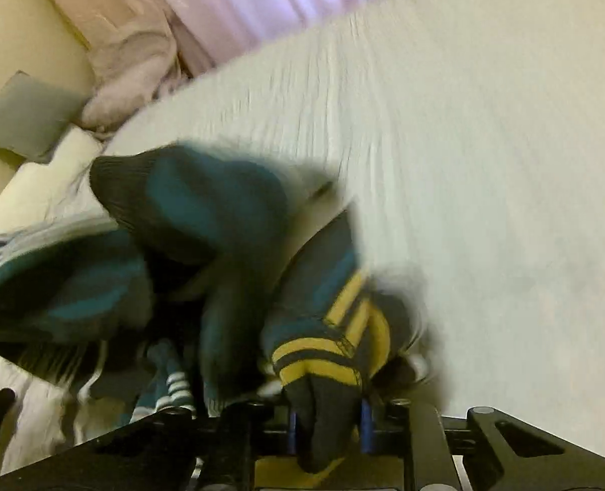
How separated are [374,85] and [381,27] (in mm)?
223

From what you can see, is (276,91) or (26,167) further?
(26,167)

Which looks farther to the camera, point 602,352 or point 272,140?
point 272,140

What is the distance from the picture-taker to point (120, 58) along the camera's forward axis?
1.223 meters

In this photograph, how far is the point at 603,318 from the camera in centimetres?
14.8

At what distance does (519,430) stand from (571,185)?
20.8cm

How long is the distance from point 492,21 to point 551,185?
35.0 centimetres

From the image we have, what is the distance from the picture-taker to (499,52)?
0.347 metres

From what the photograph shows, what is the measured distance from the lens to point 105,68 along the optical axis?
1.246m

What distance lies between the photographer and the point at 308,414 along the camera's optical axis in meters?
0.092

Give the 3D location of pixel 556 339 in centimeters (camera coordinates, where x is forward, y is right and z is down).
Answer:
(15.6, 12.9, 4.4)

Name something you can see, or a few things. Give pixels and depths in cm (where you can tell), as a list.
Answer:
- sweater (188, 259)
- bed (530, 173): 22.8 cm

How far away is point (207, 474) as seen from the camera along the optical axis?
0.058m

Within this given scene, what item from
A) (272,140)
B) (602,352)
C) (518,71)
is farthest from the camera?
(272,140)

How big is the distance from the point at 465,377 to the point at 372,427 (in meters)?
0.107

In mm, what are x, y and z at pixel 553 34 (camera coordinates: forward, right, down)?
(332, 295, -275)

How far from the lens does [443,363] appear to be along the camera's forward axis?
0.179 meters

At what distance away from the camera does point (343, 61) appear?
1.629ft
